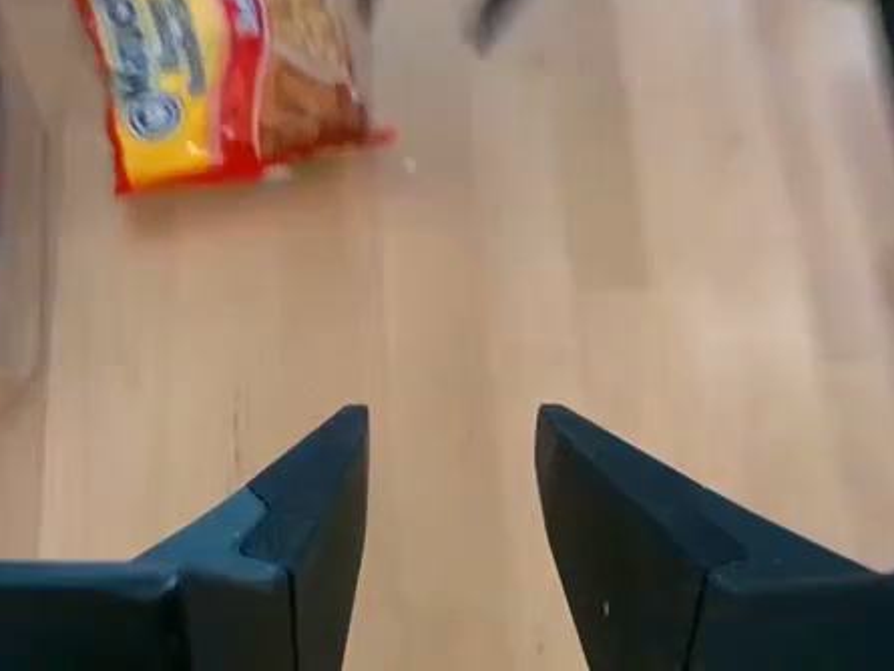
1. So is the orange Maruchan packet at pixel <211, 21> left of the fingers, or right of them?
Left.
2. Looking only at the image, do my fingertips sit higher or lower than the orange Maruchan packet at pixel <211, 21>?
Lower.
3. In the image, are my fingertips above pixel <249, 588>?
Yes.
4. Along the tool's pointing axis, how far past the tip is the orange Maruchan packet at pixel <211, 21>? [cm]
20.3cm.
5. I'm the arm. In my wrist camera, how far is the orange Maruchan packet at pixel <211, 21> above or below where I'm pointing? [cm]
7.9cm up.
